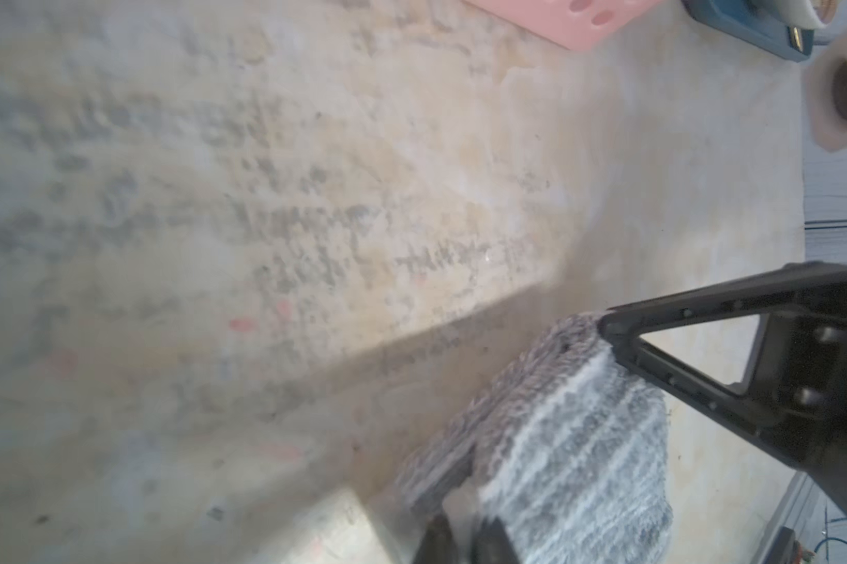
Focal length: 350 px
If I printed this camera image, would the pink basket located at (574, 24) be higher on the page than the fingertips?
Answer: yes
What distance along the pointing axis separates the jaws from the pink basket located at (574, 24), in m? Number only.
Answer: 0.11
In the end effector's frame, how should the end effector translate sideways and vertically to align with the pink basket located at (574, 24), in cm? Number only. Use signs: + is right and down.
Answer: 5, -12
